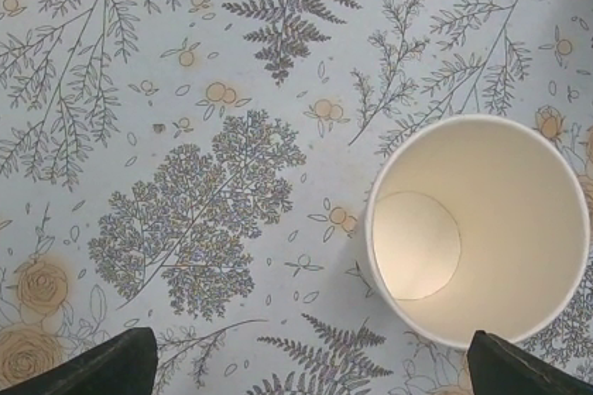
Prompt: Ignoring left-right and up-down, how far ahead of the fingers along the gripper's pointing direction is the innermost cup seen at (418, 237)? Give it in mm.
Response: It's 137 millimeters.

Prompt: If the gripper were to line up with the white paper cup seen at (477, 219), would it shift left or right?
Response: Right.

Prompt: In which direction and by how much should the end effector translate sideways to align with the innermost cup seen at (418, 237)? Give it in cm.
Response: Close to 5.8 centimeters to the right.

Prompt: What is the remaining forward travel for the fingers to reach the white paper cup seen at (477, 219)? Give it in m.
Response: Something like 0.125 meters.

